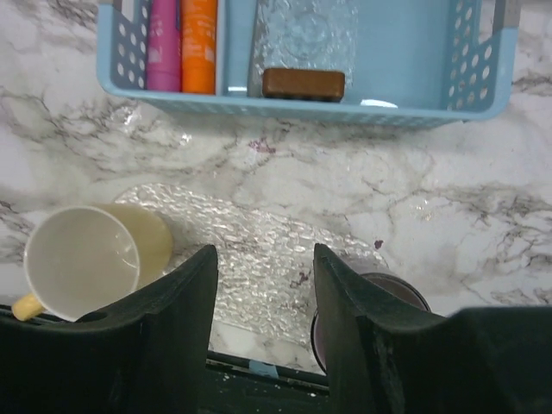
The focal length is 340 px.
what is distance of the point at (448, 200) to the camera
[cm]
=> ~32 centimetres
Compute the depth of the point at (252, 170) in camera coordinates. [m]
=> ~0.33 metres
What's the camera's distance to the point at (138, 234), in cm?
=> ~23 centimetres
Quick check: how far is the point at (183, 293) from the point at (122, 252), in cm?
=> ~27 centimetres
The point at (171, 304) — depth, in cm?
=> ~8 centimetres
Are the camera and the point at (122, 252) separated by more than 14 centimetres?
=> yes
